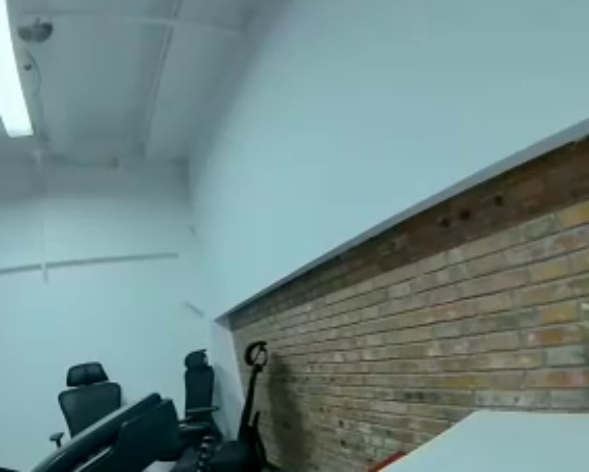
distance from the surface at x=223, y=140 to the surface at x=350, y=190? 4.8 ft.
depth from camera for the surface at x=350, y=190 3.9 ft.
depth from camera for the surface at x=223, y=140 7.6 ft.
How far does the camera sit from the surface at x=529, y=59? 2.1 ft.
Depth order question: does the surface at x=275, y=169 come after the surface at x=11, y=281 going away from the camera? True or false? False.
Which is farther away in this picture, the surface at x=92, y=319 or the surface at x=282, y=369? The surface at x=92, y=319.
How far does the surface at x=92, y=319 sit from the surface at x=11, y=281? 2.6 ft.
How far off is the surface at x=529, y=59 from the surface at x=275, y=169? 4.0 ft.
